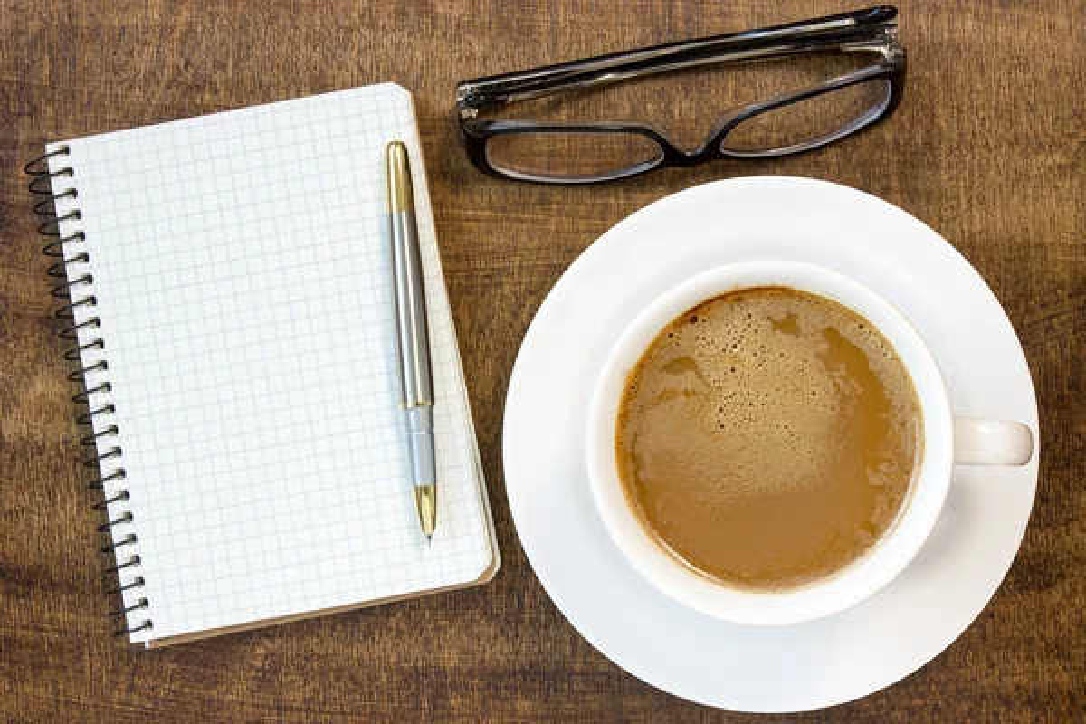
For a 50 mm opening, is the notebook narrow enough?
No

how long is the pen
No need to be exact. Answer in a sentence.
It's about 118 mm long.

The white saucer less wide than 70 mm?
No

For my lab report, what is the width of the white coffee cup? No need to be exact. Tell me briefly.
Maybe 96 mm.

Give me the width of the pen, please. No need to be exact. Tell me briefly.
About 9 mm, judging by the image.

